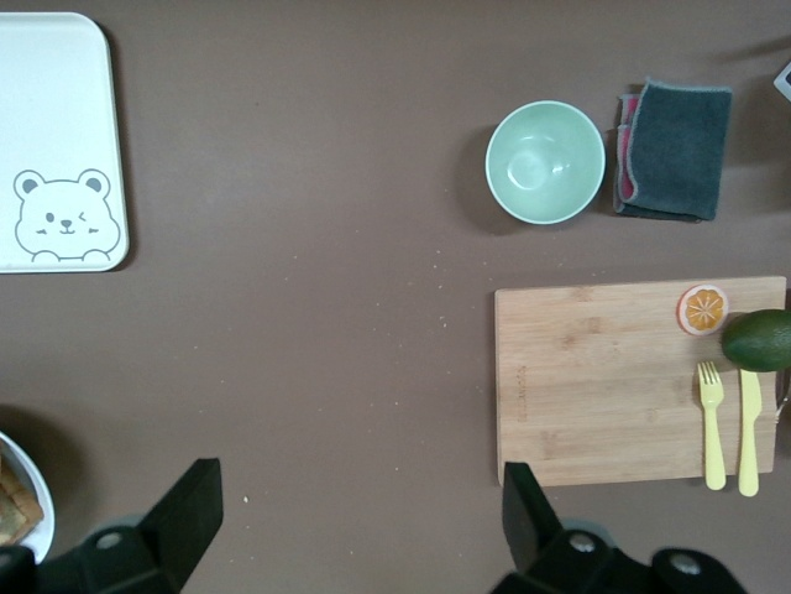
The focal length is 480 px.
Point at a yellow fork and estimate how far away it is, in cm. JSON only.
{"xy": [711, 422], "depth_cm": 55.6}
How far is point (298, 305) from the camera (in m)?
0.549
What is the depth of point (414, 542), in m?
0.593
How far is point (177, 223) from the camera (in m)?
0.534
